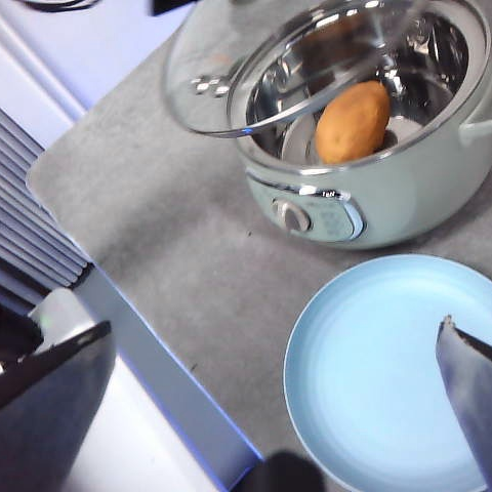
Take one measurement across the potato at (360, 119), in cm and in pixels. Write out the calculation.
Physical span: about 7.5 cm
Edge pixels: (313, 136), (389, 110)
Span in pixels = sqrt((389 - 313)^2 + (136 - 110)^2) = 80 px
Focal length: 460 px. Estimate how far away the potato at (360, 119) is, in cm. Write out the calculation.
Depth = focal length * physical span / span in pixels = 460 * 7.5 / 80 = 43.1 cm
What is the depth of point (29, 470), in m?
0.092
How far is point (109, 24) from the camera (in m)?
1.389
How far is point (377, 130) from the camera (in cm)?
43.5
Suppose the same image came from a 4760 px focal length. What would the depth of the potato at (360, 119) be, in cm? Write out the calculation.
Depth = focal length * physical span / span in pixels = 4760 * 7.5 / 80 = 446.2 cm
